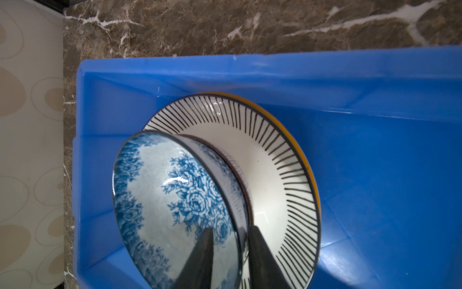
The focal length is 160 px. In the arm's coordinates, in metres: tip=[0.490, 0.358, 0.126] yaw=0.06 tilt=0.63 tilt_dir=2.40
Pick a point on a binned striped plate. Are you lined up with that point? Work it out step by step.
Binned striped plate: at (223, 118)
Going straight down, the gripper lands at: (262, 195)
Error right in the picture: about -0.032 m
Error up in the picture: about 0.069 m
Picture right, in the arm's axes = (cos(yaw), sin(yaw)) = (cos(0.06), sin(0.06)) = (0.998, 0.060)
Picture up, in the arm's axes = (-sin(yaw), cos(yaw)) = (-0.060, 0.998)
Move = error right * picture right + error up * picture up = -0.032 * (0.998, 0.060) + 0.069 * (-0.060, 0.998) = (-0.036, 0.067) m
Goal = tip + move = (0.490, 0.358) + (-0.036, 0.067) = (0.454, 0.425) m
Length of the move = sqrt((-0.036)^2 + 0.067^2) = 0.076 m
Lined up (within 0.02 m)? 0.076 >= 0.02, so no
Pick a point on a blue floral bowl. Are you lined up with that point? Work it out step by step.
Blue floral bowl: at (178, 186)
Going straight down, the gripper lands at: (262, 195)
Error right in the picture: about -0.072 m
Error up in the picture: about 0.009 m
Picture right, in the arm's axes = (cos(yaw), sin(yaw)) = (cos(0.06), sin(0.06)) = (0.998, 0.060)
Picture up, in the arm's axes = (-sin(yaw), cos(yaw)) = (-0.060, 0.998)
Move = error right * picture right + error up * picture up = -0.072 * (0.998, 0.060) + 0.009 * (-0.060, 0.998) = (-0.072, 0.005) m
Goal = tip + move = (0.490, 0.358) + (-0.072, 0.005) = (0.418, 0.363) m
Length of the move = sqrt((-0.072)^2 + 0.005^2) = 0.072 m
Lined up (within 0.02 m)? 0.072 >= 0.02, so no
